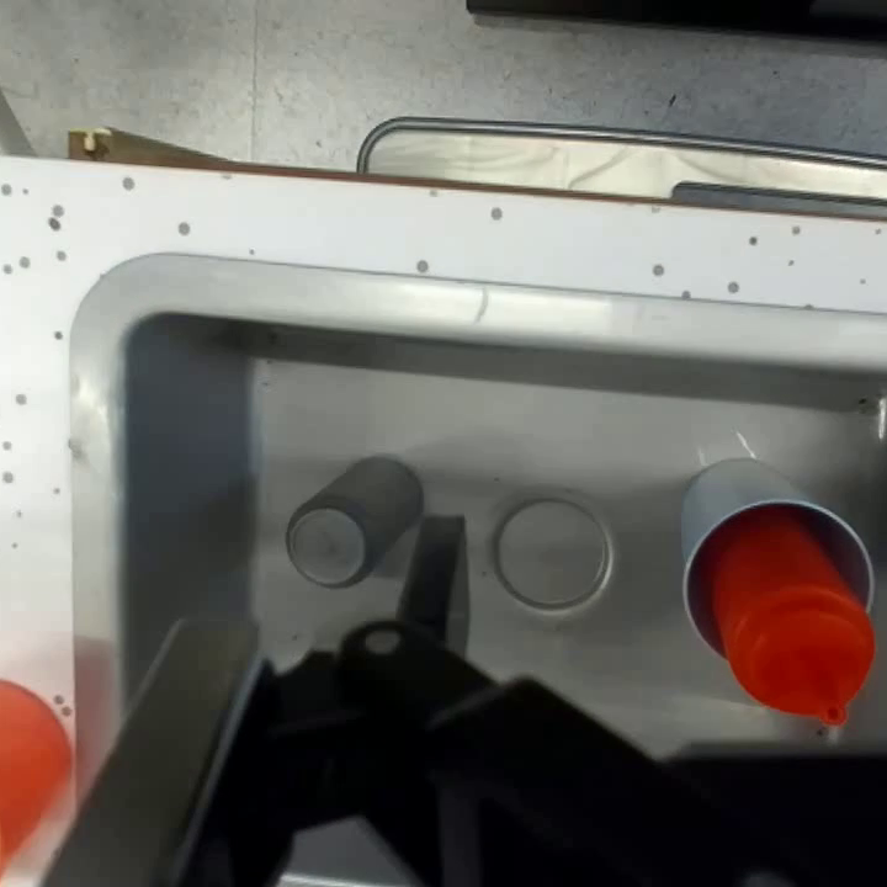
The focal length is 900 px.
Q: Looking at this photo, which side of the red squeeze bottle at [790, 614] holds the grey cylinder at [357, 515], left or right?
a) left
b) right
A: a
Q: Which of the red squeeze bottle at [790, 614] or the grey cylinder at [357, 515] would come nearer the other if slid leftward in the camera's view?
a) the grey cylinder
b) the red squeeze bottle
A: b
